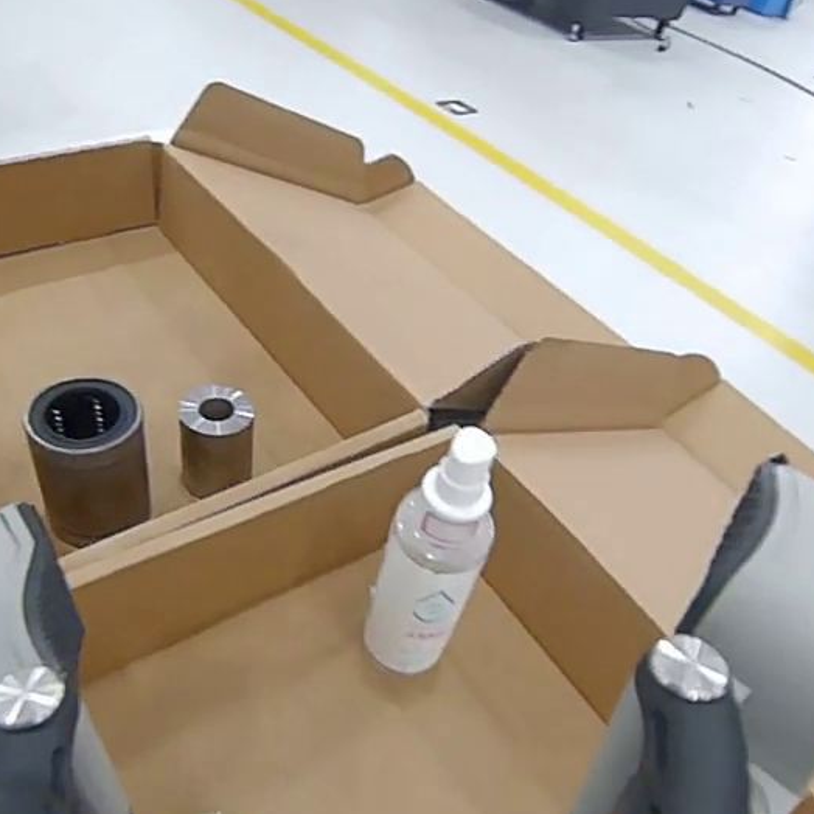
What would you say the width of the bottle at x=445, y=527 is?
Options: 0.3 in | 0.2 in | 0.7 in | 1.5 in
1.5 in
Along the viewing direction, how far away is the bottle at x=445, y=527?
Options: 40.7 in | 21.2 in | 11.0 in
11.0 in
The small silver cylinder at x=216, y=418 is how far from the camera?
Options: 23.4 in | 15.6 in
15.6 in
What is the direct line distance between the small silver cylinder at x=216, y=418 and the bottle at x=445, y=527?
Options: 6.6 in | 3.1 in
6.6 in
